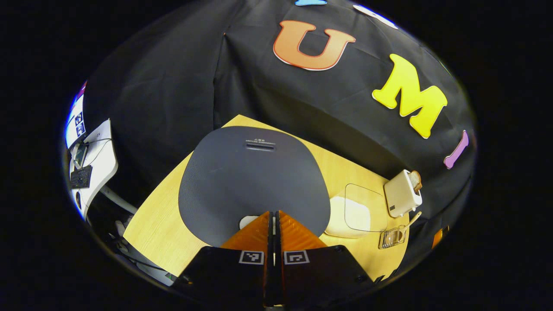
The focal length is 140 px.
estimated 3D distance, the point at (250, 88) to the point at (195, 244): 654 mm.
measured depth of the point at (195, 244): 201 mm.
distance from the point at (362, 219) to the rice cooker near (255, 181): 375 mm.
distance the point at (237, 199) to the point at (351, 186): 334 mm.
the rice cooker near (255, 181)-the point at (237, 199) closer to camera: The point at (237, 199).
